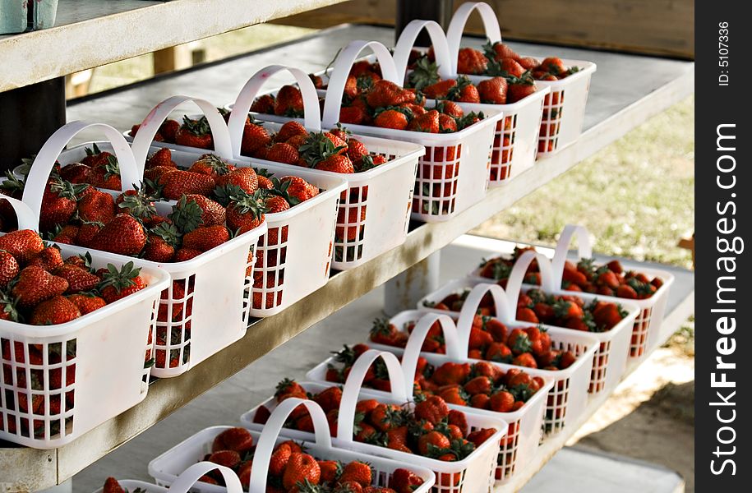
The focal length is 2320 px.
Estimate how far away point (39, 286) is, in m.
2.281
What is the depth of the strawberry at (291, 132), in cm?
273.0
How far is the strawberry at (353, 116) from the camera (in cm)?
286.0
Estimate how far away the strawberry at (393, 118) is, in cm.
283.0
